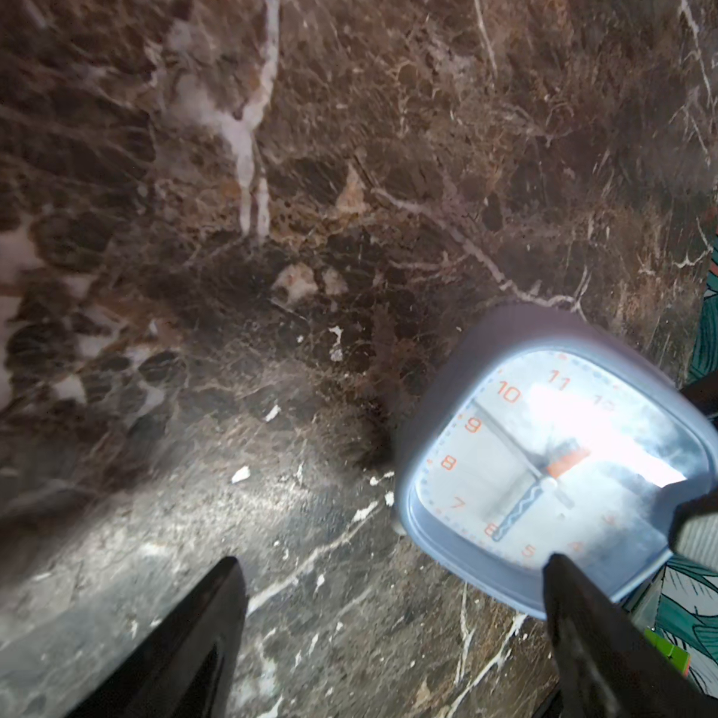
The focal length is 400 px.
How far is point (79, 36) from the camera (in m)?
0.087
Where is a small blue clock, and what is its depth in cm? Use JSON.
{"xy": [554, 447], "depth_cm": 12.7}
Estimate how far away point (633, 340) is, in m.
0.374
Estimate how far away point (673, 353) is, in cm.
48.0
